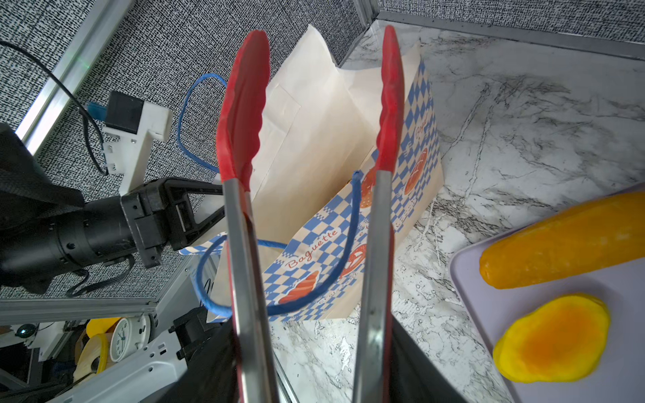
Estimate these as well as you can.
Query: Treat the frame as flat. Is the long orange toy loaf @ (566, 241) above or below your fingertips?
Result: Above
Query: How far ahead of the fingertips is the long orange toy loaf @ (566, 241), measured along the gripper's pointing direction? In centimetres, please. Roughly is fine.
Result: 14 centimetres
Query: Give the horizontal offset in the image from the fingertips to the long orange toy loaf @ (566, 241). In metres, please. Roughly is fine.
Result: Right by 0.29 metres
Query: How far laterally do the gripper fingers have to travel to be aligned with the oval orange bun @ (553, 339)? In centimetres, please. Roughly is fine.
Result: Right by 26 centimetres
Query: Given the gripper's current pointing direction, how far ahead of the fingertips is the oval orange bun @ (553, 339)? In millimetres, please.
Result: 88 millimetres
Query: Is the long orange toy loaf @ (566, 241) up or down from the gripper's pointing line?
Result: Down
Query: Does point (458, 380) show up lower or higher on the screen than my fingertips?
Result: Lower
